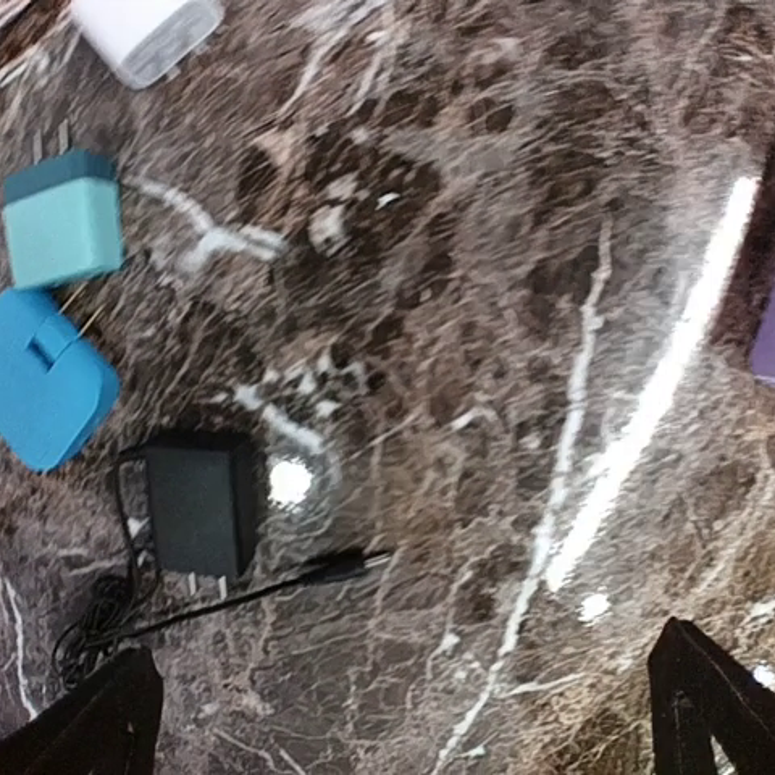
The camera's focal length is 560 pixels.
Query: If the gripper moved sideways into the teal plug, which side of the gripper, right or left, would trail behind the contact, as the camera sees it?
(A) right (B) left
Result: (A)
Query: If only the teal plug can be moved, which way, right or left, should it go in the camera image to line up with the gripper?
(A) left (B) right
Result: (B)
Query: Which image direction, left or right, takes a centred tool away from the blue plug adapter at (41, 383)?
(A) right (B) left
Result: (A)
